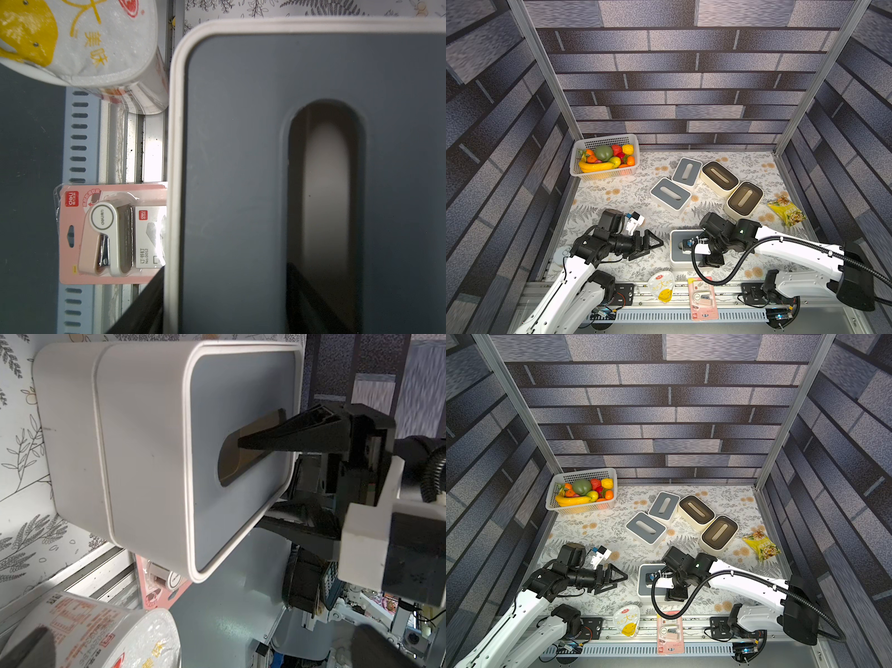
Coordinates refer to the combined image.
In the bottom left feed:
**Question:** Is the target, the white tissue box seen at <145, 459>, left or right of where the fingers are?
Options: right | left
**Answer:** left

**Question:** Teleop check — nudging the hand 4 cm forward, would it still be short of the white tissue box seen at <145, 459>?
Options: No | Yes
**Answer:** Yes

